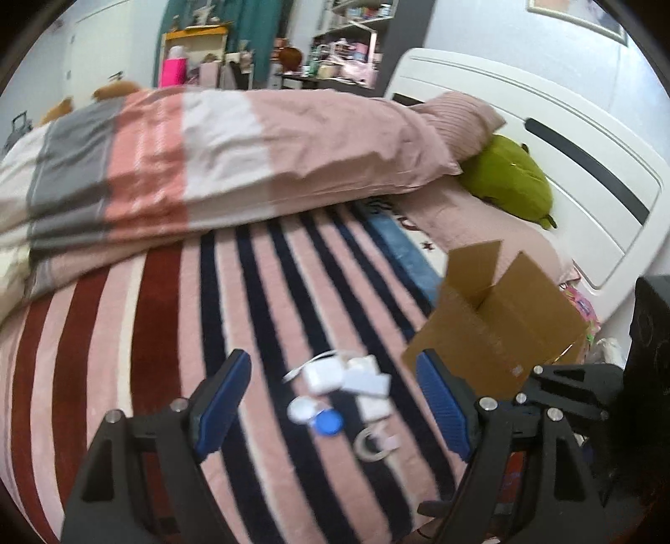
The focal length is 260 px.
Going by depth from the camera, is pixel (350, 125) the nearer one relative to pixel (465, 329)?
No

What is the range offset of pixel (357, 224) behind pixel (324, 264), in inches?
4.4in

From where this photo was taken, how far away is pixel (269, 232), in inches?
19.1in

